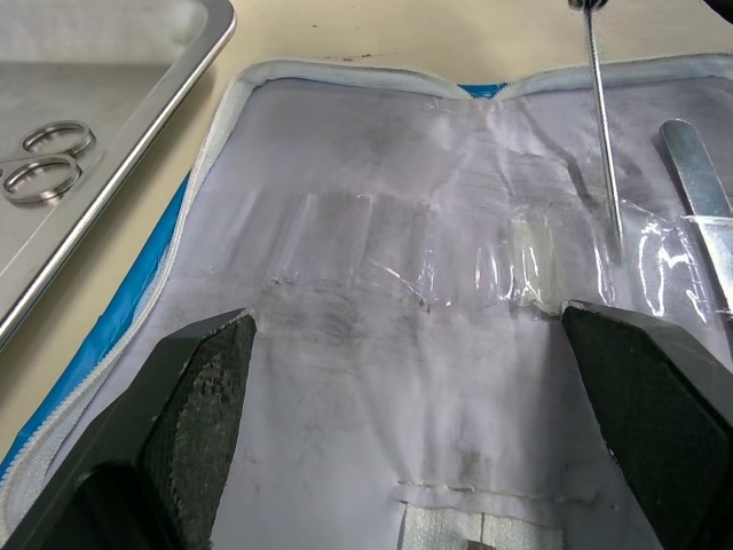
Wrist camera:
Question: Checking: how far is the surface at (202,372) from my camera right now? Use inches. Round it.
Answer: ~3 in.

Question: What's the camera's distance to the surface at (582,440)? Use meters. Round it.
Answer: ~0.09 m.

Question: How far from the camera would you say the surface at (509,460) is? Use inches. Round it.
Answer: ~3 in.

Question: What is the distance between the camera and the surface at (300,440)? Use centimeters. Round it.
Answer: ~9 cm.

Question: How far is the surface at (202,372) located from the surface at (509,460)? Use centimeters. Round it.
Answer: ~6 cm.

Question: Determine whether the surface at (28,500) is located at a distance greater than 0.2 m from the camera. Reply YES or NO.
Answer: NO.

